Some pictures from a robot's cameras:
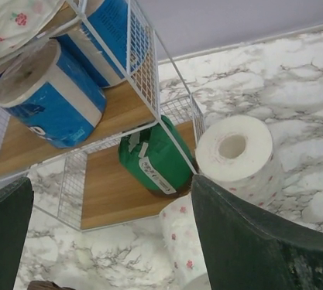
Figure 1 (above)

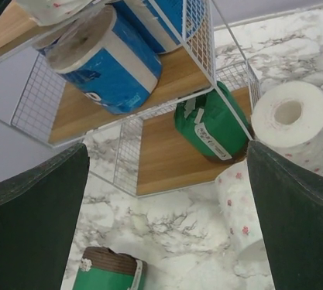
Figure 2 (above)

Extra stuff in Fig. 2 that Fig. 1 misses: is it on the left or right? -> left
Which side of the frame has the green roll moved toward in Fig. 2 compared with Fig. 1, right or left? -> right
